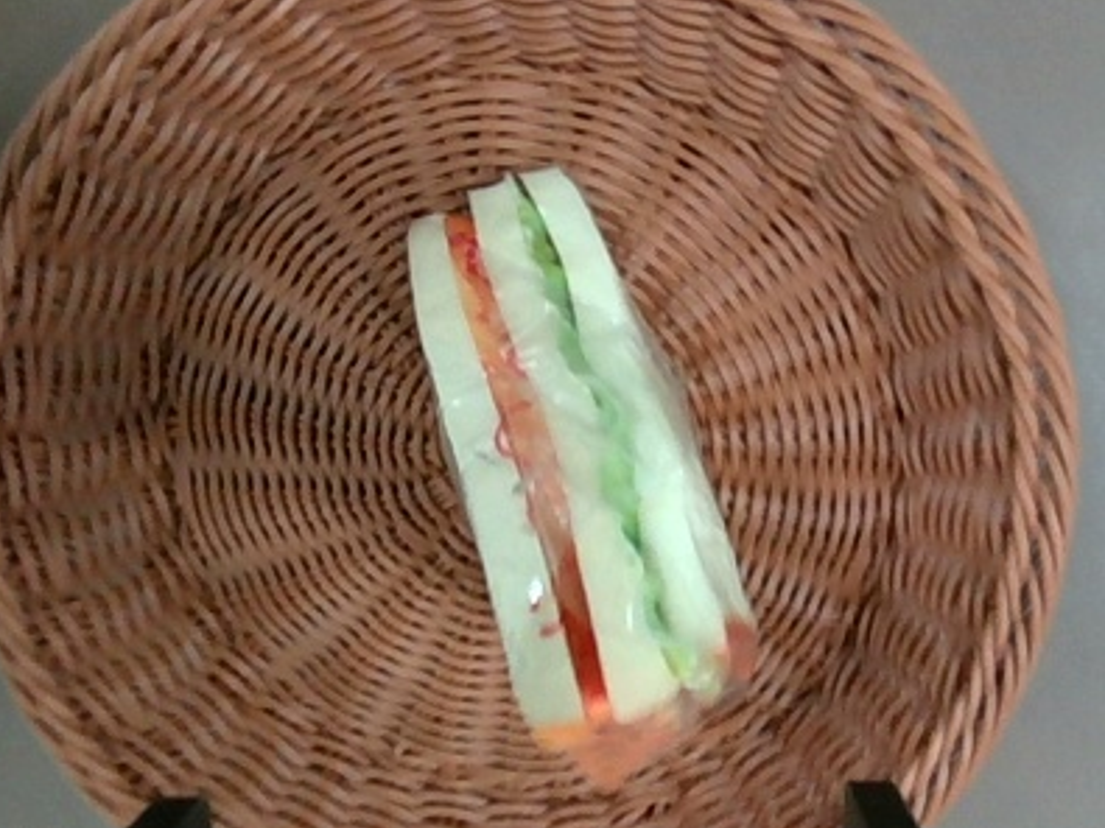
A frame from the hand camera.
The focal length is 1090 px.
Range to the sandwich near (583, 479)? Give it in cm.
About 22.7 cm.
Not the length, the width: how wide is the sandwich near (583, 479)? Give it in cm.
Something like 5.2 cm.
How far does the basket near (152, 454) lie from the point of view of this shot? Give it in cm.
Its depth is about 32.1 cm.
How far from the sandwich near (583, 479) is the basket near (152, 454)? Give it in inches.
6.5 in or so.
